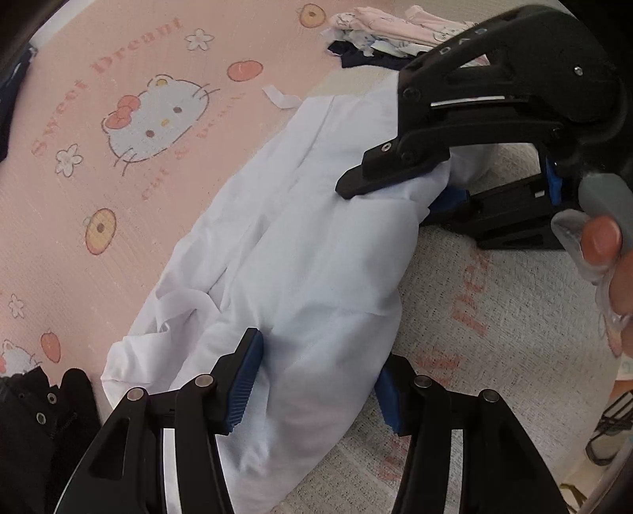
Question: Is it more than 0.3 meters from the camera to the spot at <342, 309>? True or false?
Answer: false

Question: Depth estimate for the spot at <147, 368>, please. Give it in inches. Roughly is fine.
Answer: ~6 inches

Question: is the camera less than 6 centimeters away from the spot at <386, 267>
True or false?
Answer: false

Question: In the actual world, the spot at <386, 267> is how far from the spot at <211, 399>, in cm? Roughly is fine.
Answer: ~9 centimeters

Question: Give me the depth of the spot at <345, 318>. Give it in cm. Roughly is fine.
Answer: ~10 centimeters

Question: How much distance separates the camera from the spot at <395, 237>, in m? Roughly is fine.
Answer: ~0.10 meters

